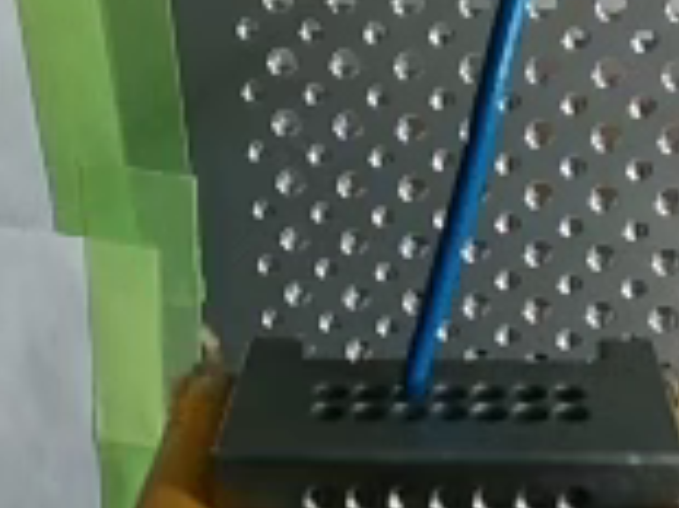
- Depth of the spot at [370, 129] from the viewer?
- 41 cm
- Compute the norm of the vector from the black connector seen at [453, 435] to the spot at [611, 251].
- 30 cm
- Which is the more faraway one, the spot at [133, 330] or the black connector seen at [453, 435]?
- The spot at [133, 330]
